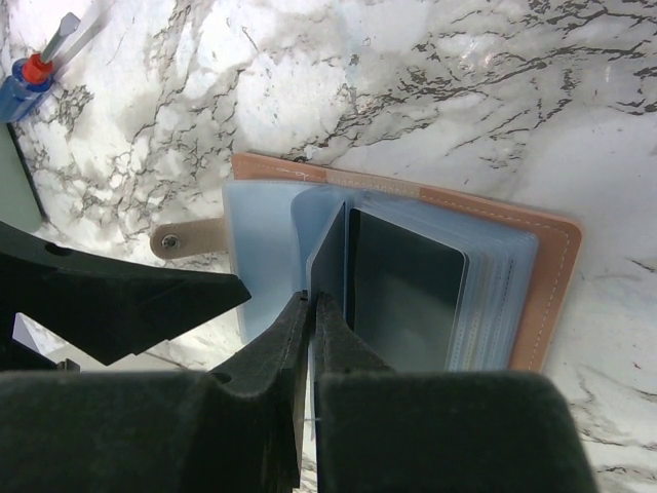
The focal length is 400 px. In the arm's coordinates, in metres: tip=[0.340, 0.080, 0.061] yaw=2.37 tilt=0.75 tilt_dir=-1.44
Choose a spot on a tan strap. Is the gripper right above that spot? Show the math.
Tan strap: pixel (177, 240)
Where the gripper would land: (363, 268)
Offset right in the picture ≈ -0.115 m
Offset up in the picture ≈ -0.010 m (measured in the arm's xy plane; from this camera angle, the point appears above the landing spot)
Picture right, in the arm's axes = (cos(yaw), sin(yaw)) = (cos(2.37), sin(2.37)) = (-0.717, 0.697)
Picture up, in the arm's axes = (-sin(yaw), cos(yaw)) = (-0.697, -0.717)
Move = offset right × picture right + offset up × picture up = -0.115 × (-0.717, 0.697) + (-0.010) × (-0.697, -0.717) = (0.089, -0.073) m
Target = tip + move = (0.340, 0.080) + (0.089, -0.073) = (0.429, 0.007) m
Distance to move = √(0.089² + (-0.073)²) = 0.115 m
Lined up (within 0.02 m)? 0.115 ≥ 0.02, so no
